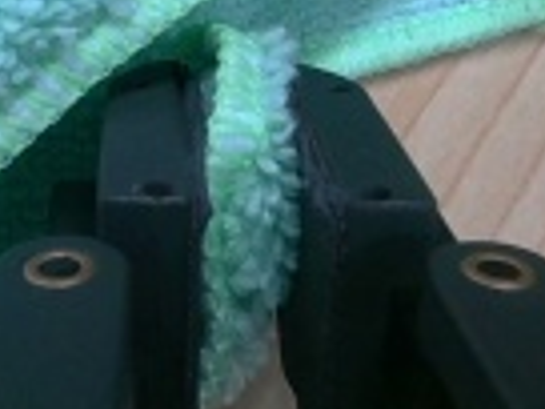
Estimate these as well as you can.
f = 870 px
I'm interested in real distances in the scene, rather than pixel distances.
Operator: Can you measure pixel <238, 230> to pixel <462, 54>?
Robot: 5.5 cm
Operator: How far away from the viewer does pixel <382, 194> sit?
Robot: 8.1 cm
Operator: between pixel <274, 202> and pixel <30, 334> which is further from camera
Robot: pixel <274, 202>
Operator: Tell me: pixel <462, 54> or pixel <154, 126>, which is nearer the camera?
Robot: pixel <154, 126>
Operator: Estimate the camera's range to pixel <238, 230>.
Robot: 8.7 cm
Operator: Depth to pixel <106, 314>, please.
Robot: 6.8 cm
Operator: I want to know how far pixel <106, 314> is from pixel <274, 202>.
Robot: 2.6 cm
